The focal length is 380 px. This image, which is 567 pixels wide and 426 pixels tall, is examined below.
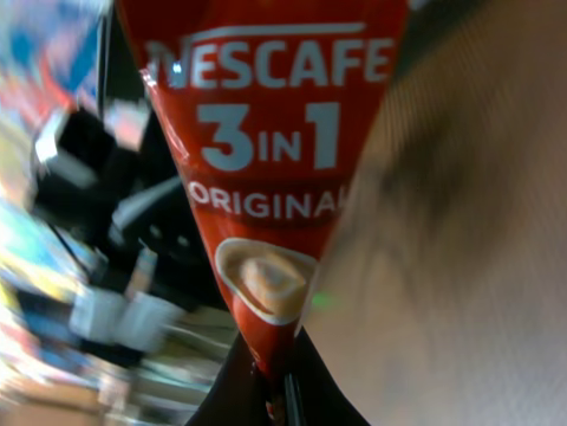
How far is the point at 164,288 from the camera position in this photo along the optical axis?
1.304ft

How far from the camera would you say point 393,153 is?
1.165 ft

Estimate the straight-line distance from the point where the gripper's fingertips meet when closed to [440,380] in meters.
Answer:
0.18

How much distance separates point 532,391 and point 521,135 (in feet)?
0.46

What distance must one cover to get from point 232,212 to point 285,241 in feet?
0.03

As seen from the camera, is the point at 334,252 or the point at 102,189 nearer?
the point at 102,189

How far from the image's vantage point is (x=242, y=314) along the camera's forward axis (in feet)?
0.23

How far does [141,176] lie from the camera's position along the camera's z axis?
11.88 inches

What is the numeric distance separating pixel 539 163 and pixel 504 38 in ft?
0.35

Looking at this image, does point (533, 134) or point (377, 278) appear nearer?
point (533, 134)

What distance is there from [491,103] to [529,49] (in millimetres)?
37

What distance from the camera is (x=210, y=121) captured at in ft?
0.19

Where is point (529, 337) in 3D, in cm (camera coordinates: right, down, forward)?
(11.9, 6.1, 19.2)

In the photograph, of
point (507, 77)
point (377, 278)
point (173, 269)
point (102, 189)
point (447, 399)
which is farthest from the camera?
point (173, 269)

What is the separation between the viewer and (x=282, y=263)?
6.6 cm

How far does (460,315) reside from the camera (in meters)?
0.23

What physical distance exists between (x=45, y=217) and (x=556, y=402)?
371 millimetres

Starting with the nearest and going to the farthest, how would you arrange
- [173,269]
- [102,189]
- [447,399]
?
1. [447,399]
2. [102,189]
3. [173,269]

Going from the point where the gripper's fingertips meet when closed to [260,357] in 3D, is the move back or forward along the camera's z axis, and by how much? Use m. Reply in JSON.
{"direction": "back", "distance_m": 0.022}

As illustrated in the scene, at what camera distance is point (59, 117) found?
0.27 m

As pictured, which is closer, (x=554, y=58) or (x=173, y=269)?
(x=554, y=58)

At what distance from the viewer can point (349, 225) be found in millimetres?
392

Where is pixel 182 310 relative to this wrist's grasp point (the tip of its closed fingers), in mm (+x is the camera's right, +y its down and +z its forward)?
(-106, 73, 323)

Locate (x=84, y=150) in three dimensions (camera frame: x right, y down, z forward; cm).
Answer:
(-15.0, -4.7, 27.9)

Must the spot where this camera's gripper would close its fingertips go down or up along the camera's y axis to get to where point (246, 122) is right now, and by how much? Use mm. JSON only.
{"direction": "up", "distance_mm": 48}

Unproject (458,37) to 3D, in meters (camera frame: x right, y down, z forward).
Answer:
(0.142, -0.143, 0.318)

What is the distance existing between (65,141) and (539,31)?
32.3 centimetres
